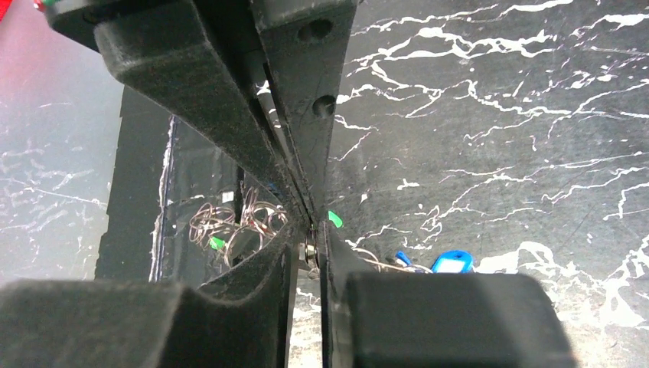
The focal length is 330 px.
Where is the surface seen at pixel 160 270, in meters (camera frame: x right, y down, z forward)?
(-0.131, 0.066, 0.262)

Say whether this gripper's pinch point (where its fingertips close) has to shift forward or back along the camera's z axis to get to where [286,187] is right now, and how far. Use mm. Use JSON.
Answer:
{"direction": "back", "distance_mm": 19}

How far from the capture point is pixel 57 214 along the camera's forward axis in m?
0.299

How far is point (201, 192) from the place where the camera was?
0.940 feet

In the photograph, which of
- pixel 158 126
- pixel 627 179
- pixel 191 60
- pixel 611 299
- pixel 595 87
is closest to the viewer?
pixel 191 60

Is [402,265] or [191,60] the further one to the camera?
[402,265]

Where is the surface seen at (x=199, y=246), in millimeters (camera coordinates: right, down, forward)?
(-101, 47, 266)

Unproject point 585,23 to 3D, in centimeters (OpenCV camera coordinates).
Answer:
(22.9, -14.4, 28.9)

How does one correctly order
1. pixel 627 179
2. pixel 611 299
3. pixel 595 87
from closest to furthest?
pixel 611 299
pixel 627 179
pixel 595 87

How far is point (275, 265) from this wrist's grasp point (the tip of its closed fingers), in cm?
5.9

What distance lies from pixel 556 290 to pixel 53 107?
49.3 cm

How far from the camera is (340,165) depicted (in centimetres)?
27.2

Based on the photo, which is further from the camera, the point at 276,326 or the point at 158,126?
the point at 158,126

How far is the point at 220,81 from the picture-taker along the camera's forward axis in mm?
78

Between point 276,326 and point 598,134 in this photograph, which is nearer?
point 276,326

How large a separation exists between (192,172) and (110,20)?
0.805ft

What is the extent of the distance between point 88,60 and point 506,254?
46.8cm

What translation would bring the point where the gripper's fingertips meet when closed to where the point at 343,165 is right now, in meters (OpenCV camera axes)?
(0.023, -0.036, 0.123)

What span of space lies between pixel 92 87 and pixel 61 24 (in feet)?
1.204

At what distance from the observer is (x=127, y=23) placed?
6.4 centimetres

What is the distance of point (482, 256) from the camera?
0.744 feet

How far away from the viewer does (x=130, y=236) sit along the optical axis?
10.88 inches

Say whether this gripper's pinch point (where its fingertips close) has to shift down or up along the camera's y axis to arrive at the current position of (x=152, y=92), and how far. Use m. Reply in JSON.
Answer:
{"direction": "up", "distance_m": 0.039}

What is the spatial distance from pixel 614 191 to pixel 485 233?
95 millimetres

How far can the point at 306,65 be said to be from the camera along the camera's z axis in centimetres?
8.4

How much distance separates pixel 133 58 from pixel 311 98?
48 millimetres

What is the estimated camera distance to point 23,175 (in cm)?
32.5
